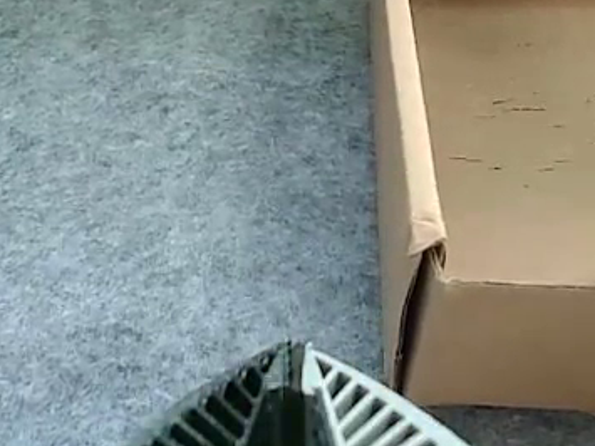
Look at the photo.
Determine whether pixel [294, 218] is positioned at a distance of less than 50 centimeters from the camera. Yes
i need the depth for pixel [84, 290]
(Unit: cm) 21.6 centimeters
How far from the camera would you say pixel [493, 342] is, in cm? 15.7 centimeters
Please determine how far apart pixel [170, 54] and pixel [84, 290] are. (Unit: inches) 4.1 inches
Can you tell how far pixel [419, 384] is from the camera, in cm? 17.5 centimeters
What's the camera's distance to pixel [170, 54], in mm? 279 millimeters
